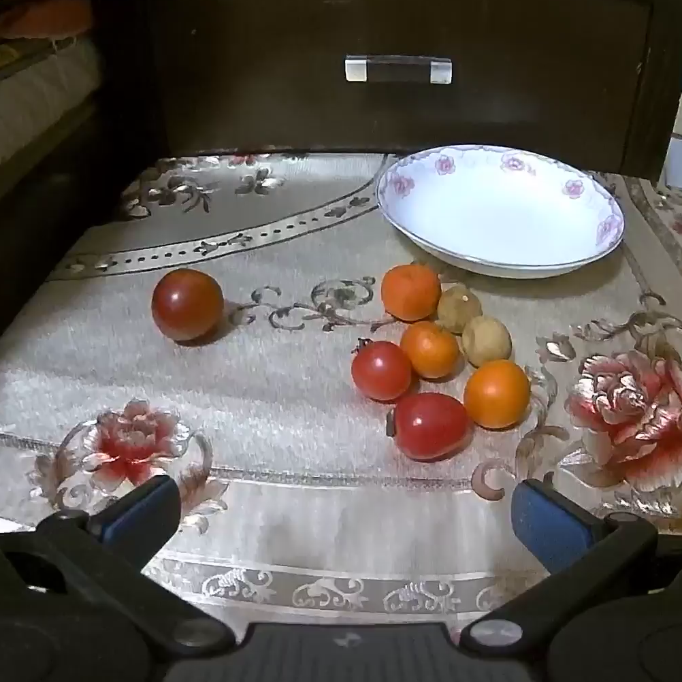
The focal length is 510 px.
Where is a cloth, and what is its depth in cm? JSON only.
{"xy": [313, 523], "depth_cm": 20.5}
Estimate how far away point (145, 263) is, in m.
0.343
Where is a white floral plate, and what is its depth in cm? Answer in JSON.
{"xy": [506, 212], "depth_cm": 36.6}
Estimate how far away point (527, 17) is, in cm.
33.1
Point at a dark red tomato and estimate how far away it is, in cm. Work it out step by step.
Pixel: (430, 421)
Edge pixels: (431, 392), (433, 459)
Size in pixels = √((433 - 431)² + (459 - 392)²) = 67 px
Real size ≈ 3.0 cm
Depth = focal length × real size / size in pixels = 510 × 3.0 / 67 = 22.8 cm
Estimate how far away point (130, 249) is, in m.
0.357
